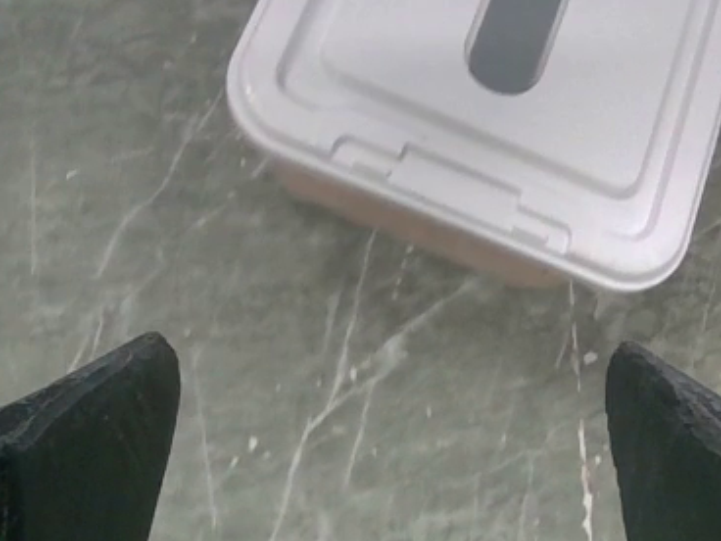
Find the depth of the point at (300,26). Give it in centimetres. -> 36cm.
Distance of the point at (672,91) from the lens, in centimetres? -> 38cm.
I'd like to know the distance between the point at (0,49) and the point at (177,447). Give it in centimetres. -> 25cm.
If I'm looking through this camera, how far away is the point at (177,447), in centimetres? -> 47cm.
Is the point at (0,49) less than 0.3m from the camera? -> No.
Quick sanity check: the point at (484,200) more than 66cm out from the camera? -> No.
